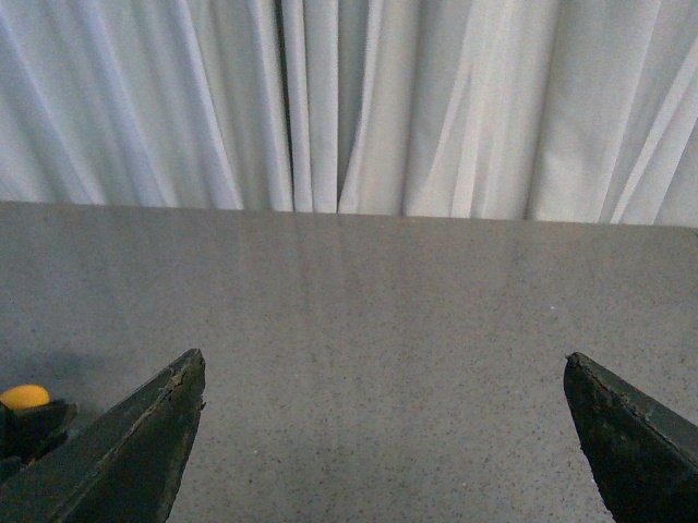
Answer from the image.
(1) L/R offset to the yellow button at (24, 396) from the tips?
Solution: That's 24.3 centimetres left.
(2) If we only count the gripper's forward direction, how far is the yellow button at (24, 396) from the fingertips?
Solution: Something like 14.5 centimetres.
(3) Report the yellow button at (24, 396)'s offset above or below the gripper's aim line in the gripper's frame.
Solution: The gripper should go 16.7 centimetres down.
